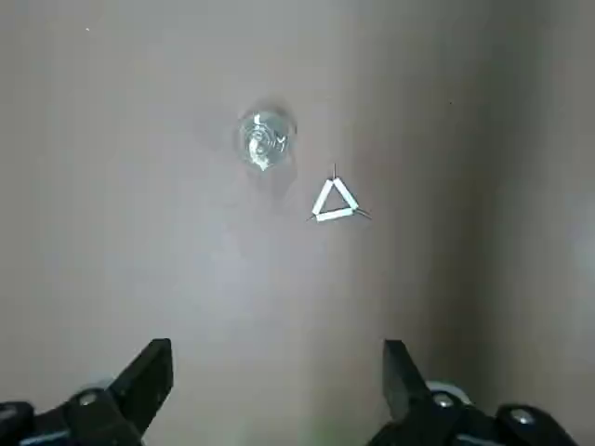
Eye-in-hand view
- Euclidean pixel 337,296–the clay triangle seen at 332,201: 0.158 m
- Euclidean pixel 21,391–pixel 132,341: 0.231 m
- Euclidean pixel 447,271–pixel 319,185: 0.250 m
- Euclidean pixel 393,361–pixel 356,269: 0.466 m
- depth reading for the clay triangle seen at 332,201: 0.559 m
